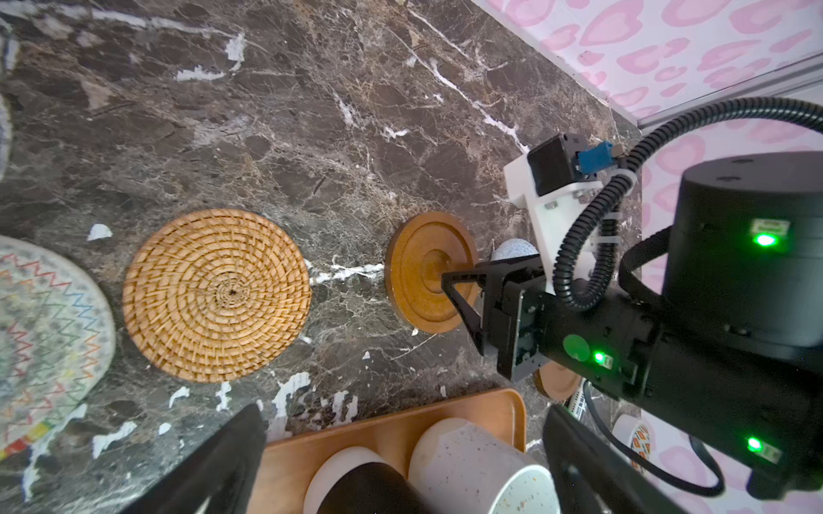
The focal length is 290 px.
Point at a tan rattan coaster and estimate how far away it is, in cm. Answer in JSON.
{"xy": [215, 288], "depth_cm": 18.8}
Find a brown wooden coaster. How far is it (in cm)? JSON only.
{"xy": [432, 247], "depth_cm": 27.6}
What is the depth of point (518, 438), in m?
0.332
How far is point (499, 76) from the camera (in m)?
0.350
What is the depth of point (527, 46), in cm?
38.2
